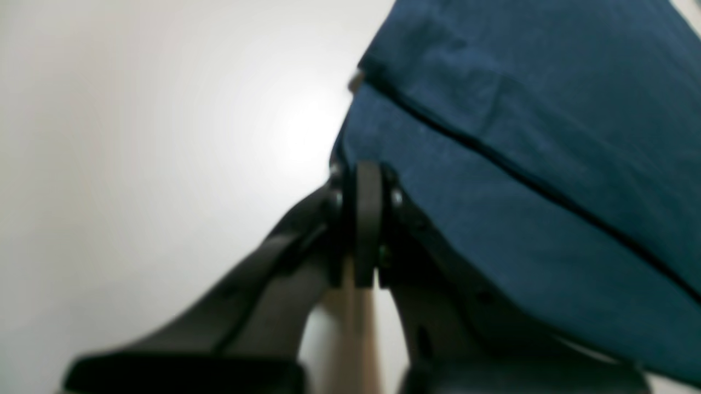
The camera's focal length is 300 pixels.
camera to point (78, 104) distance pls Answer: 107 millimetres
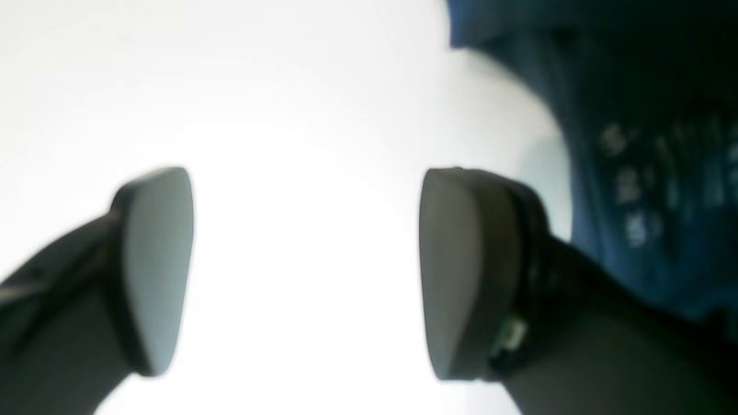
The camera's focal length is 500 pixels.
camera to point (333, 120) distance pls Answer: 208 millimetres
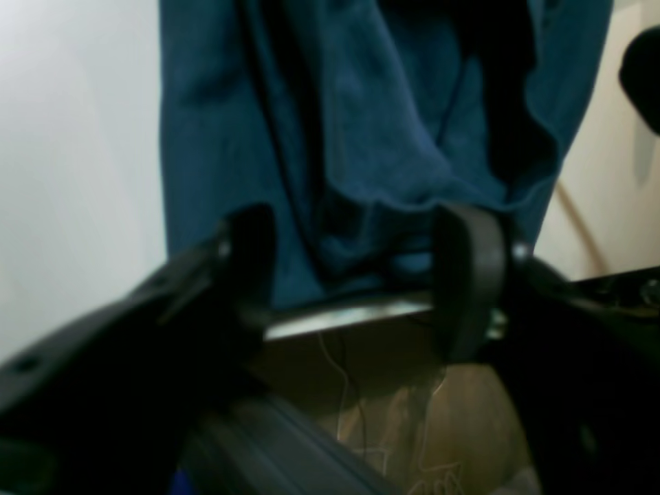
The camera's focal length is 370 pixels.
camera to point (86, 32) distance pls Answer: 100 millimetres
